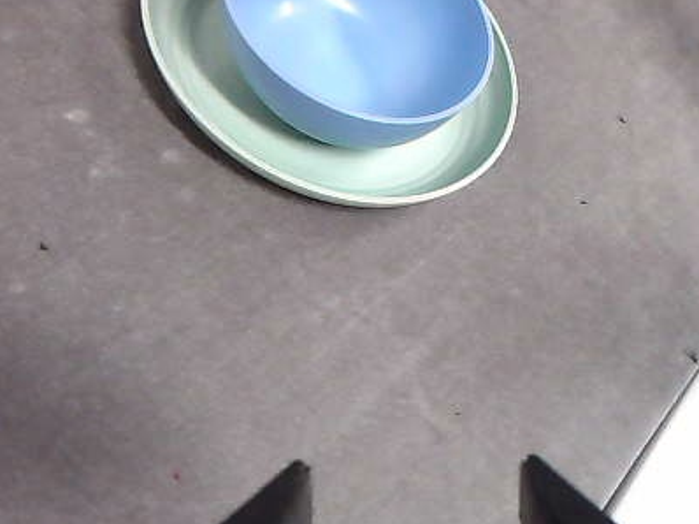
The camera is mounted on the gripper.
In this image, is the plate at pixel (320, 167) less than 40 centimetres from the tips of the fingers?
Yes.
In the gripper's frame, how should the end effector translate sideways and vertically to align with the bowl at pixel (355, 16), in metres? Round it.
Left by 0.04 metres, then up by 0.06 metres.
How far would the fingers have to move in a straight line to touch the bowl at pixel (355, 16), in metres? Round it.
0.38 metres.
